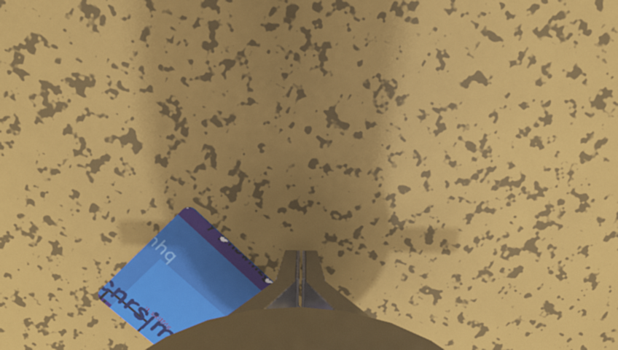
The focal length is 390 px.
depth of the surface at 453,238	14.7 centimeters.
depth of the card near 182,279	15.0 centimeters.
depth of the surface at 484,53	13.1 centimeters.
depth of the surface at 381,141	13.8 centimeters.
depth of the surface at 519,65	13.2 centimeters.
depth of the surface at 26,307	15.4 centimeters.
